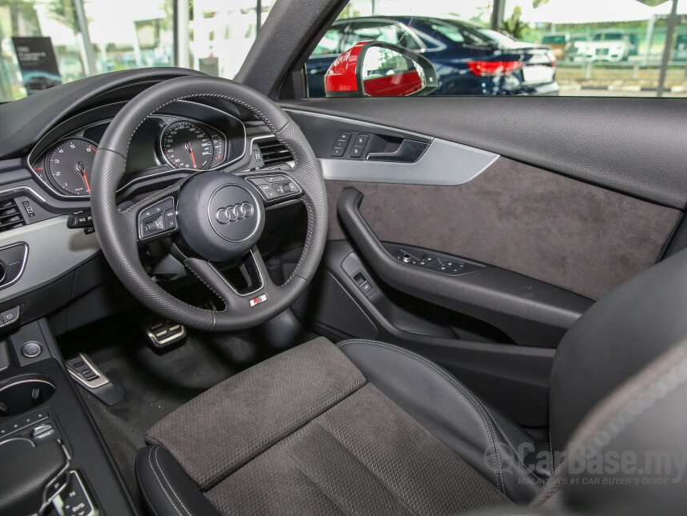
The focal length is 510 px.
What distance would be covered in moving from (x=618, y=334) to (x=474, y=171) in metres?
0.86

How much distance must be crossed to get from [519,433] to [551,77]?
3.30 feet

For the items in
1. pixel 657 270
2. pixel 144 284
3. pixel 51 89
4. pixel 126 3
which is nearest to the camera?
pixel 657 270

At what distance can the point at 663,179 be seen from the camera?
3.85 ft

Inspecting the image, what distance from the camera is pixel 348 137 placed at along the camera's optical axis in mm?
1682

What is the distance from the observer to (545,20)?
4.91 ft

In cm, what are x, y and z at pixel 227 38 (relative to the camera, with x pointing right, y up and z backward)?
(-54, 102, -240)

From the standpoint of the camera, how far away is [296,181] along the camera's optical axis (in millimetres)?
1307

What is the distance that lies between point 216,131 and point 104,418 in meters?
1.05

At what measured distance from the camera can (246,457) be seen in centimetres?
103

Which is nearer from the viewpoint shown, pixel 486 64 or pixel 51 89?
pixel 51 89

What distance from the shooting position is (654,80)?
1318 millimetres

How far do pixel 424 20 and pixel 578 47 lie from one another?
488mm

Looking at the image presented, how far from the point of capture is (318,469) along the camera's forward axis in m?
1.01

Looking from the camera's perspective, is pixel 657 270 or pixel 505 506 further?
pixel 657 270

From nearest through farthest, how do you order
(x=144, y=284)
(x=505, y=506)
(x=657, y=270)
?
(x=505, y=506) < (x=657, y=270) < (x=144, y=284)

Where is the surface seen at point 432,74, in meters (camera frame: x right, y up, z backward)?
(0.30, 0.61, -1.70)

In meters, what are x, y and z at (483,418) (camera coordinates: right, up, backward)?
(0.29, -0.34, -1.07)

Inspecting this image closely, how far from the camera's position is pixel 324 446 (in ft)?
3.49

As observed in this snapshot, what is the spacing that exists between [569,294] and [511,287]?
0.50ft

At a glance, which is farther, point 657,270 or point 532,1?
point 532,1

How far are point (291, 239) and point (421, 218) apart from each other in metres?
0.59

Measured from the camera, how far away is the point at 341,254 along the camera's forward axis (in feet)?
6.04
